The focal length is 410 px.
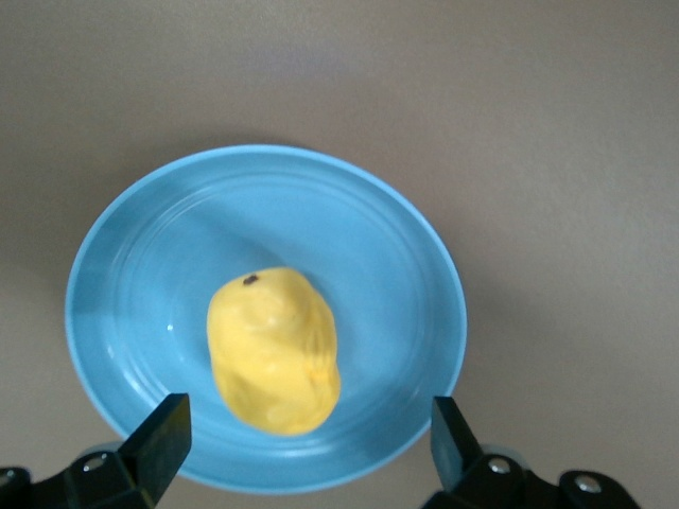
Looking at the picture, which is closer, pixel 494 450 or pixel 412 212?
pixel 412 212

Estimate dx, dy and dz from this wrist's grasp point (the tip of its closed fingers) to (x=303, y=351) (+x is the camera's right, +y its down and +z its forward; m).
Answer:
(-0.006, -0.018, 0.015)

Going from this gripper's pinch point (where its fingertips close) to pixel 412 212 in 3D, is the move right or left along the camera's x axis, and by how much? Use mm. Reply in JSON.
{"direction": "right", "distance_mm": 42}

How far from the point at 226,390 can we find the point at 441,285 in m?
0.113

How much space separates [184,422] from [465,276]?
0.505 feet

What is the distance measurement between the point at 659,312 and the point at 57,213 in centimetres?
33.3

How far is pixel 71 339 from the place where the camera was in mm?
199

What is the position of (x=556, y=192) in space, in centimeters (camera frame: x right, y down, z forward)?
(11.1, -3.3, 21.1)

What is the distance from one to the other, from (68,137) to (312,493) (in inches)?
9.84

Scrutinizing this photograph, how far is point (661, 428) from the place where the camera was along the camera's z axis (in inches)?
10.29

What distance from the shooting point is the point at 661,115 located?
20.0 centimetres

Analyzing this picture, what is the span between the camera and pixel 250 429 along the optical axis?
239 mm

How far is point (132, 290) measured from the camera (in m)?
0.210

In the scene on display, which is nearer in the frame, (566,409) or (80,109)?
(80,109)

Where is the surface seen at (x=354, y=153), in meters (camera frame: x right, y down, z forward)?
(0.006, -0.050, 0.201)

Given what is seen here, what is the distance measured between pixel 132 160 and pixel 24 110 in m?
0.051

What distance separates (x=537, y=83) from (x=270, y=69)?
126 millimetres

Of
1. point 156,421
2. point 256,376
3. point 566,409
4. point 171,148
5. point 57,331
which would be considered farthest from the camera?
point 566,409

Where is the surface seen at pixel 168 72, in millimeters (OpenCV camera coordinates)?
(-80, -84, 187)

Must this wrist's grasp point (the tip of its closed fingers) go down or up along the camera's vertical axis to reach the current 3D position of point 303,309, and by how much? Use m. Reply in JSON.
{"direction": "up", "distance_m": 0.036}

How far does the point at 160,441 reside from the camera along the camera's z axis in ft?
0.410

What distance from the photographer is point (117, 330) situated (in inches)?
8.46

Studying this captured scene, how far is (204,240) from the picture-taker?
0.677 ft

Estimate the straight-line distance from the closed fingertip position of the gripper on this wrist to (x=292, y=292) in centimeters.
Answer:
4.8

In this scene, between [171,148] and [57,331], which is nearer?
[171,148]

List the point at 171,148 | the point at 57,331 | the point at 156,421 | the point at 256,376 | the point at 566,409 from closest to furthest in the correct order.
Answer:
the point at 156,421, the point at 256,376, the point at 171,148, the point at 57,331, the point at 566,409

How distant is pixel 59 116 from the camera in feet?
0.626
